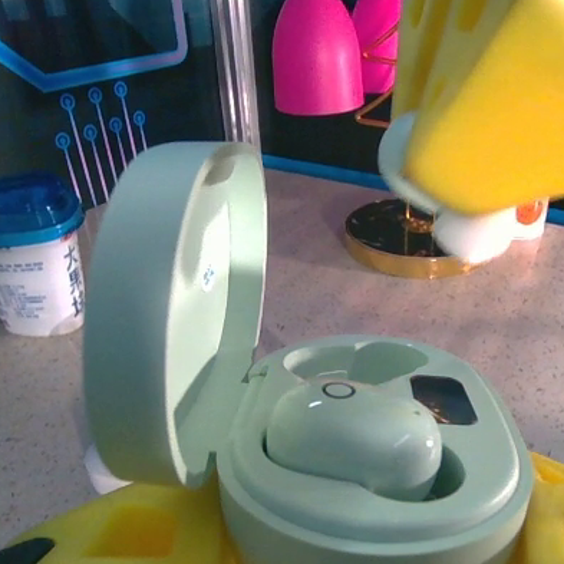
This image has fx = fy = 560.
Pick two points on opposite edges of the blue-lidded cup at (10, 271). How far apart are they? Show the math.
True size ≈ 12.3 cm
Edge pixels: (10, 177), (10, 332)
Size in pixels = 332 − 177 = 155 px
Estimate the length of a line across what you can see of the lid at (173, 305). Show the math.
True size ≈ 3.7 cm
Edge pixels: (163, 482), (184, 143)
Size in pixels = √((184 − 163)² + (482 − 143)²) = 340 px
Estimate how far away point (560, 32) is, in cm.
6.0
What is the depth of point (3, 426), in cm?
36.0
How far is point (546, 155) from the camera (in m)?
0.075
